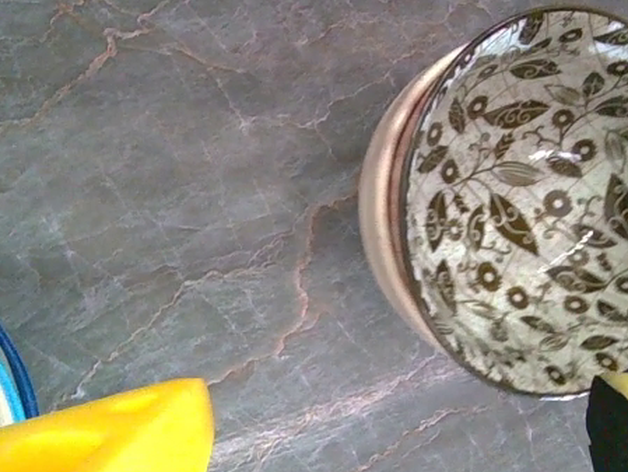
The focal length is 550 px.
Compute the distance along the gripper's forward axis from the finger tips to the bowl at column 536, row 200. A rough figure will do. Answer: Approx. 0.12 meters.
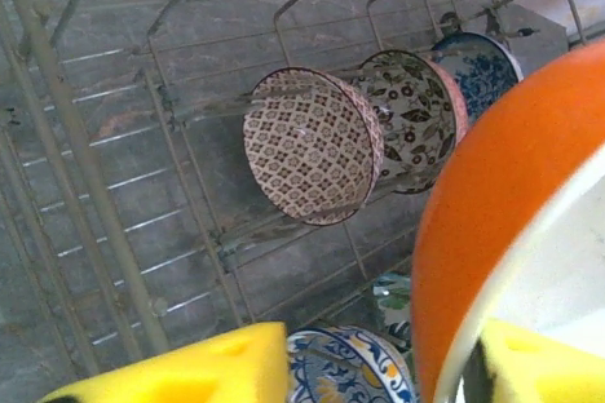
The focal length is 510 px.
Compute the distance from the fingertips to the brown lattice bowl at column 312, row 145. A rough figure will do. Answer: Approx. 0.33 meters.
